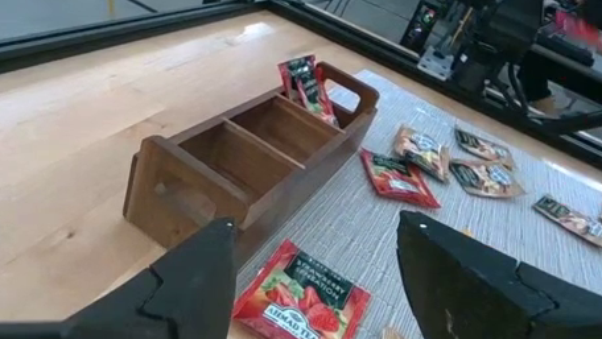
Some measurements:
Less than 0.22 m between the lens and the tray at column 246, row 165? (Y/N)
N
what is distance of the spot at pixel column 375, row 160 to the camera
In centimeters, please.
Approx. 42.9 cm
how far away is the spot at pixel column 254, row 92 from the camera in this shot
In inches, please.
Approx. 18.3 in
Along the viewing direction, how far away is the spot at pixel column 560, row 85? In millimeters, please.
Approx. 1058 mm
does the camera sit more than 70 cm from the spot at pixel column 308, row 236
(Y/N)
N
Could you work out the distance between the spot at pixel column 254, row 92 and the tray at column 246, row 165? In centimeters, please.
Approx. 18.5 cm
